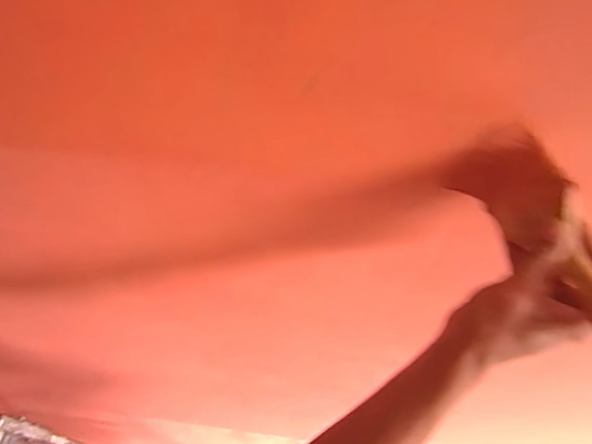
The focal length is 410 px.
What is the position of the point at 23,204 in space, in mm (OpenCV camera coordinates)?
(-306, -19, 446)

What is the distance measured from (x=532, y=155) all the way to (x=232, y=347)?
0.546 meters

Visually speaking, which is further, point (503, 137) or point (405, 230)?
point (405, 230)

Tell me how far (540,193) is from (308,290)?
0.975ft

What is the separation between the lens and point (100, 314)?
638 mm

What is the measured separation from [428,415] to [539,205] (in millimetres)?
171

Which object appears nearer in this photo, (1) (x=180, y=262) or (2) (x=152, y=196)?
(2) (x=152, y=196)

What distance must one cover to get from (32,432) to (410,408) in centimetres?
60.8

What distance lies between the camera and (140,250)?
48.6 centimetres

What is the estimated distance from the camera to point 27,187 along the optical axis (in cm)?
42.1

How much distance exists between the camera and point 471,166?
333 mm

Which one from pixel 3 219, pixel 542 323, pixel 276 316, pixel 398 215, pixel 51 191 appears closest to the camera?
pixel 542 323

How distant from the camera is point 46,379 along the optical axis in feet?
2.984

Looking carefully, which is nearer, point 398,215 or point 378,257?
point 398,215

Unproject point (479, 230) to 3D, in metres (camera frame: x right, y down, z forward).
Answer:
(0.172, 0.008, 0.389)

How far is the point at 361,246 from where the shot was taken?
42.5 cm

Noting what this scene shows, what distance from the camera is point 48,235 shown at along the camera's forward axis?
0.497 m

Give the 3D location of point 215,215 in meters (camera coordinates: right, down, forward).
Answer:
(-0.085, -0.006, 0.423)

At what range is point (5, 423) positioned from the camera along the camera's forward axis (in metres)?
0.576

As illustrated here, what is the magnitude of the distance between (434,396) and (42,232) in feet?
1.539

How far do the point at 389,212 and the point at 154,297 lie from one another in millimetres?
367

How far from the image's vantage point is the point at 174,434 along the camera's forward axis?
1301mm

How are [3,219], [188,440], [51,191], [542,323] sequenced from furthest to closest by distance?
[188,440] > [3,219] > [51,191] > [542,323]
